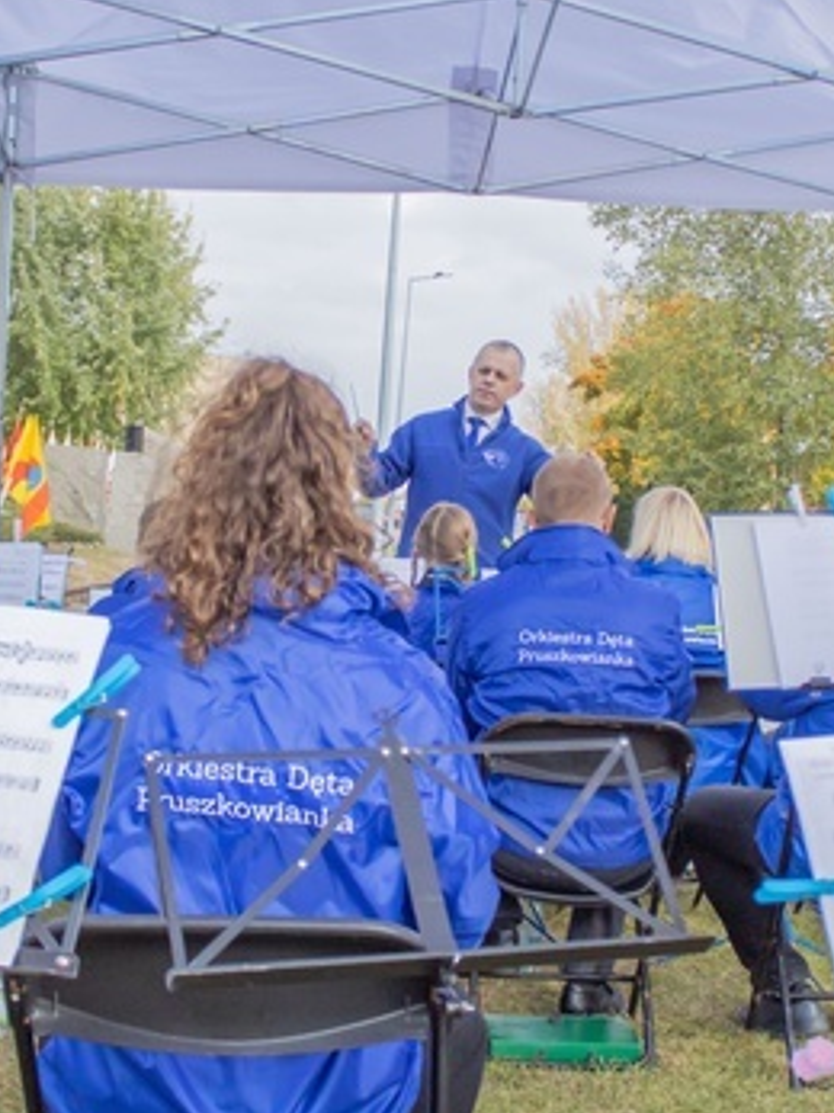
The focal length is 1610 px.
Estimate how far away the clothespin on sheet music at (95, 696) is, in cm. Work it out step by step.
Edge pixels: (56, 728), (136, 660)
Actual size ≈ 12.9 cm
Size in the image = √((136 - 56)² + (728 - 660)²) = 105 px
Distance = focal length × actual size / size in the image = 1610 × 12.9 / 105 = 197.8 cm
